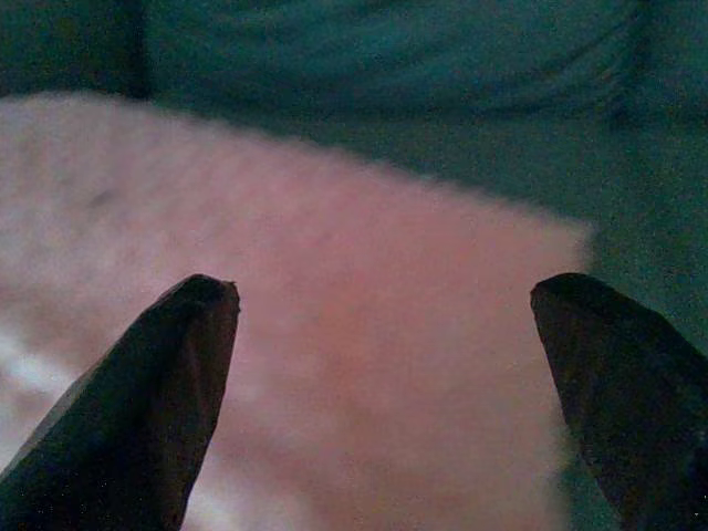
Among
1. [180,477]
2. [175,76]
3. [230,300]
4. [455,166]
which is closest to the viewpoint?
[180,477]

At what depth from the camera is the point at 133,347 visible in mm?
67

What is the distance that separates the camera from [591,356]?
0.08 m

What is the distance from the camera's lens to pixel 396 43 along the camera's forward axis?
0.36m

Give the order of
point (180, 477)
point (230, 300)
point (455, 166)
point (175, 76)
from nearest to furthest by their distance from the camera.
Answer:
point (180, 477)
point (230, 300)
point (455, 166)
point (175, 76)

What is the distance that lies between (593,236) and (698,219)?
75mm

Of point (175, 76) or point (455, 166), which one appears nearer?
point (455, 166)

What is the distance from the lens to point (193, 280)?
0.09 metres

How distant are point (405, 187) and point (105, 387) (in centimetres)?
24.3

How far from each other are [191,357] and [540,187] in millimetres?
299

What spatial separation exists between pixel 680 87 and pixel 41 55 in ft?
1.80

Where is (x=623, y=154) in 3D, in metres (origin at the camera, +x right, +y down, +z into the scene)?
(0.210, -0.083, 0.346)

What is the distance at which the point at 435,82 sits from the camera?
376 millimetres

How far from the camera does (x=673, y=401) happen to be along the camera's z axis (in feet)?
0.20

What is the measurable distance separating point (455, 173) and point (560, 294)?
0.25 meters

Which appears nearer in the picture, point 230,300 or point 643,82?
point 230,300

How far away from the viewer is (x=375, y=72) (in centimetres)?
37.7

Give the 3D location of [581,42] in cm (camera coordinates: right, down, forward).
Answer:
(18.3, -17.6, 35.8)

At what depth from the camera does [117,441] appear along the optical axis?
0.180 ft

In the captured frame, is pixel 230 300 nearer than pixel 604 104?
Yes

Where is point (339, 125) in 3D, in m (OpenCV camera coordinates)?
(-0.013, -0.118, 0.391)

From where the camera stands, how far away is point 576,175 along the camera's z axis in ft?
1.07

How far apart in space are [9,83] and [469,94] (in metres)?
0.39
